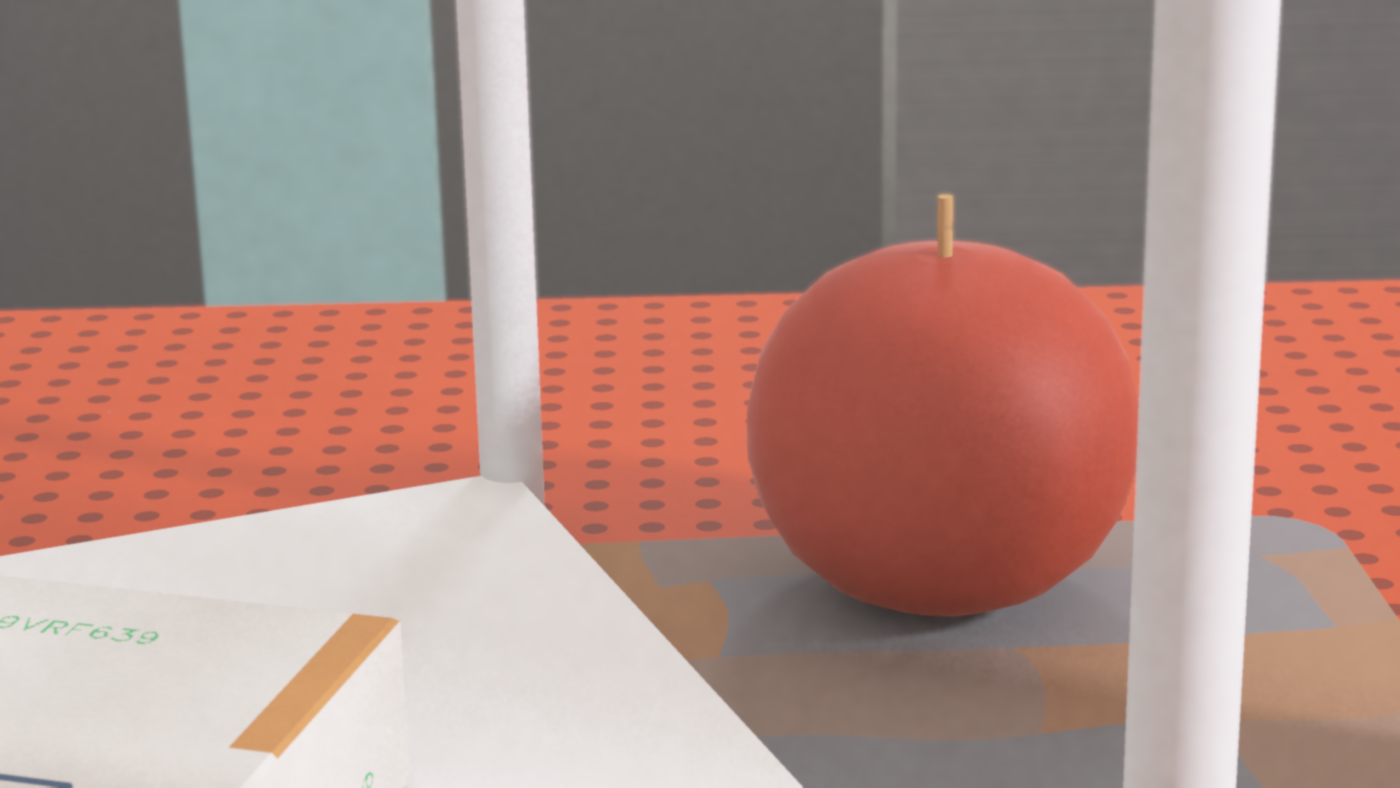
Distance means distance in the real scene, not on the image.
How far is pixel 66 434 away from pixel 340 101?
184.1 centimetres

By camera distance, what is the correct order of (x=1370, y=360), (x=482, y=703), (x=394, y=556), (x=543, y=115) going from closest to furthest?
(x=482, y=703), (x=394, y=556), (x=1370, y=360), (x=543, y=115)

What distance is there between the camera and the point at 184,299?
3.26 m

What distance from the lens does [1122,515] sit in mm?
510

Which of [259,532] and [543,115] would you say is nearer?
[259,532]

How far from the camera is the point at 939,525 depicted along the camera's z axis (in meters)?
0.44

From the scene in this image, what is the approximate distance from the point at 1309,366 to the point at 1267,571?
110mm

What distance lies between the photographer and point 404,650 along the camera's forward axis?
43.8 centimetres

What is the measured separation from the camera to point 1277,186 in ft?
9.97

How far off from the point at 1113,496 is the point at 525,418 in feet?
0.37

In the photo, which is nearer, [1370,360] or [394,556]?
[394,556]

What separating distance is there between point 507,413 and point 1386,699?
16.3 centimetres

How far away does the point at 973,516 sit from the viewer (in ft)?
1.43

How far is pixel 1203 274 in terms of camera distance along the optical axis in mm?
264

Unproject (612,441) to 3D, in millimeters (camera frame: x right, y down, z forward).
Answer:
(-18, 10, 550)

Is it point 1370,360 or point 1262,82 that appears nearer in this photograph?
point 1262,82

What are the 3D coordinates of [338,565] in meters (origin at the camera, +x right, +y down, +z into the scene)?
(-0.062, 0.029, 0.469)

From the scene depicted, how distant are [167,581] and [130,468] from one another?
8.2 cm

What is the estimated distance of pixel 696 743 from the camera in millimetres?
406

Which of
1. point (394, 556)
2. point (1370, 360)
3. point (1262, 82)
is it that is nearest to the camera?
point (1262, 82)

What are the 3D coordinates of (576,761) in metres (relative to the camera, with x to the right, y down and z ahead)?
(-0.018, 0.054, 0.402)

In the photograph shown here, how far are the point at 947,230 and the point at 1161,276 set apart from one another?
18.7 cm

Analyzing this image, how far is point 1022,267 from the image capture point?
0.46 metres
